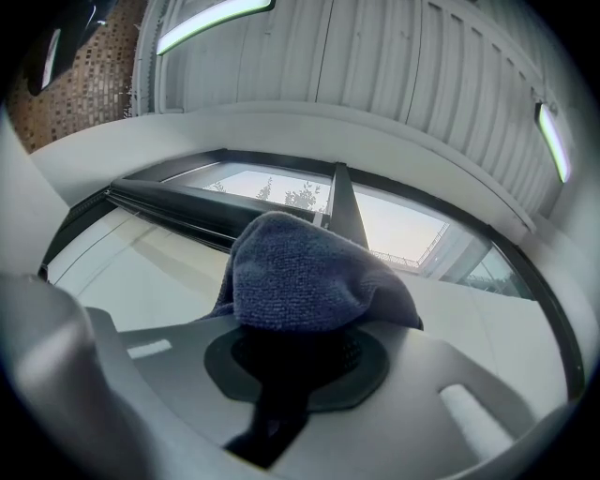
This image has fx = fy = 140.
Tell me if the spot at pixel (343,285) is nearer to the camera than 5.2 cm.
nope
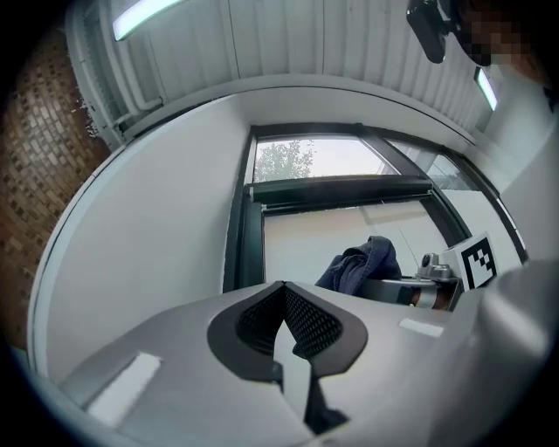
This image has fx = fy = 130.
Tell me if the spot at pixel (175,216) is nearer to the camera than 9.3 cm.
nope
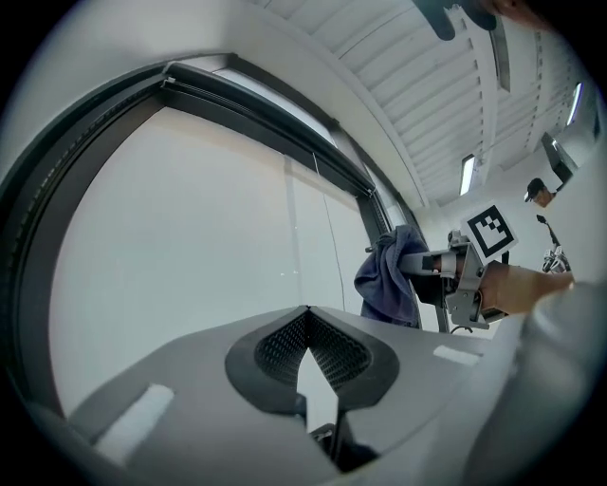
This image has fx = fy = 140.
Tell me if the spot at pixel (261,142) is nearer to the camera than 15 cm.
nope
